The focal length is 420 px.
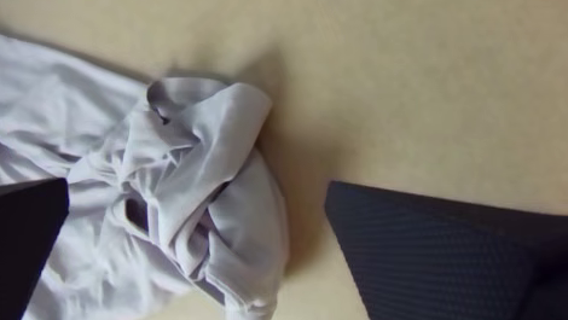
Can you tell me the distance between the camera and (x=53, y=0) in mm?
405

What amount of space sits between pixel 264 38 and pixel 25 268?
264mm

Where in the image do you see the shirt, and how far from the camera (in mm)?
(212, 209), 269 mm

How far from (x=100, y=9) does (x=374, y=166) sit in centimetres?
30.7

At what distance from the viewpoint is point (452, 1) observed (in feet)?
0.837

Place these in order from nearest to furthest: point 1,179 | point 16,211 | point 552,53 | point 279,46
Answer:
point 16,211
point 552,53
point 279,46
point 1,179

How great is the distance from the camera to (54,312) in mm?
377

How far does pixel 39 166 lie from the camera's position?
1.315 feet

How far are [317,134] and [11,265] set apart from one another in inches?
9.49

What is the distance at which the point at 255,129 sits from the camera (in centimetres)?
28.5

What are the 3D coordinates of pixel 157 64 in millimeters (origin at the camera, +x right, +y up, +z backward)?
(-110, 83, -346)

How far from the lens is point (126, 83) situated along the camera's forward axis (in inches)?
13.87

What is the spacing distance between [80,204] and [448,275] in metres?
0.383

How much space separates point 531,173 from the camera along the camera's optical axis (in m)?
0.239

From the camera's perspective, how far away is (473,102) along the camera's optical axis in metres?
0.254

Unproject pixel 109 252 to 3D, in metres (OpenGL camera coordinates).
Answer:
(-0.159, -0.093, -0.361)

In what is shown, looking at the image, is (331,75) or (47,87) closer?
(331,75)

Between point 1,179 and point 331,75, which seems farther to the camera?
point 1,179
